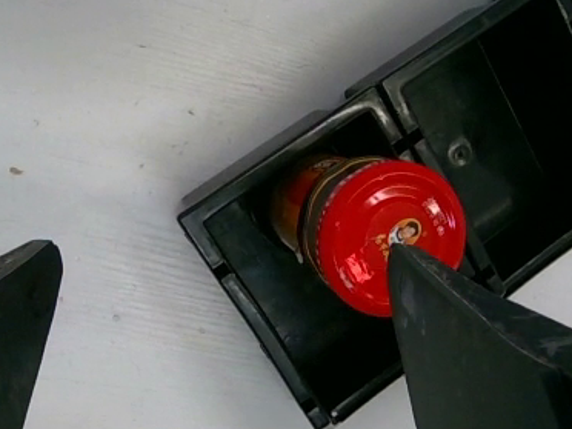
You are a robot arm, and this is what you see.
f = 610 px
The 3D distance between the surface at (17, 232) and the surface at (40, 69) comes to 3.7 inches.
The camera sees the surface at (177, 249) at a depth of 14.5 inches.
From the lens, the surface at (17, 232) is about 13.3 inches away.
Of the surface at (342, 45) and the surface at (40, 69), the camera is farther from the surface at (342, 45).
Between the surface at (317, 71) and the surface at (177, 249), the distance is 5.5 inches.
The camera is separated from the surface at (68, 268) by 13.8 inches.
